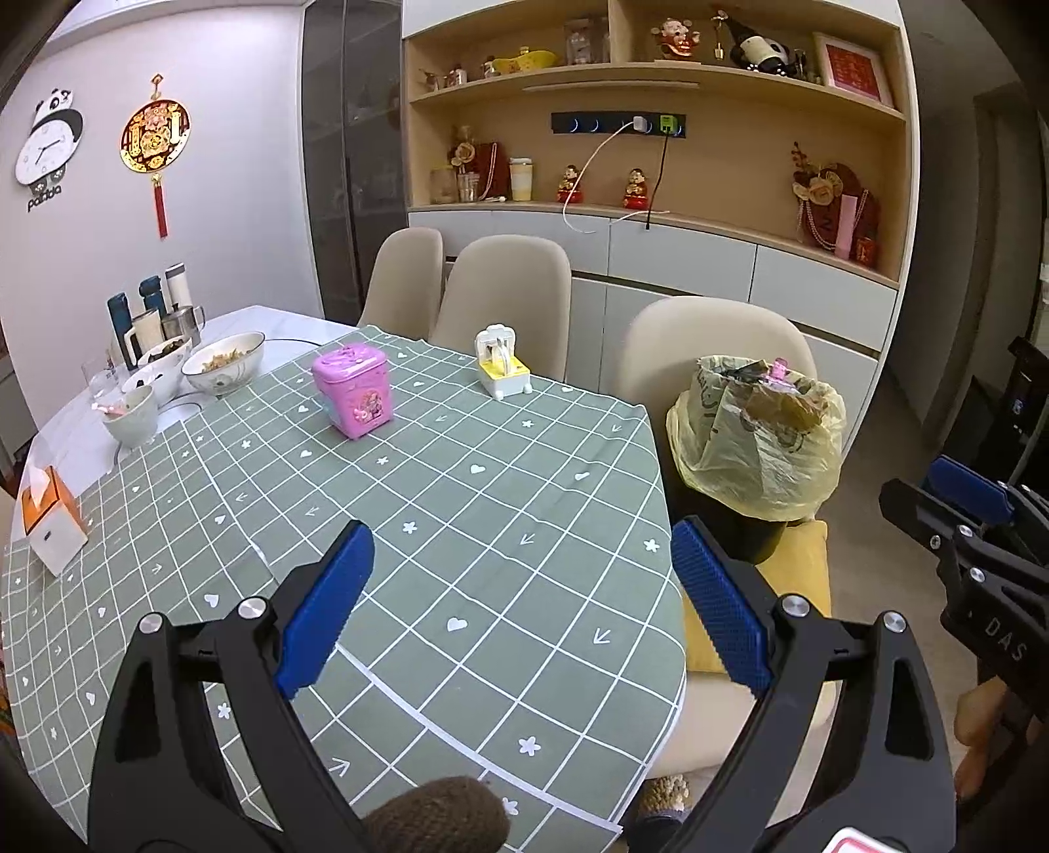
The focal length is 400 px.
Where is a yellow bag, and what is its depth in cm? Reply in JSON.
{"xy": [760, 439], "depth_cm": 40.5}
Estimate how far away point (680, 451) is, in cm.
48.7
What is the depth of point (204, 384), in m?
0.52
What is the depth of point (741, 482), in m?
0.42
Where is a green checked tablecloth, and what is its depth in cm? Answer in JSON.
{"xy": [458, 498], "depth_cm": 38.5}
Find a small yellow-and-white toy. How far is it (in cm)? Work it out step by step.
Pixel: (501, 370)
Edges: (493, 324), (509, 396)
Span in the image = √((509 - 493)² + (396 - 324)²) = 74 px
Physical span ≈ 10.2 cm
Depth = focal length · physical span / span in the image = 400 · 10.2 / 74 = 55.1 cm
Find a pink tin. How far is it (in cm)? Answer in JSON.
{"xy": [352, 392], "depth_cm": 42.5}
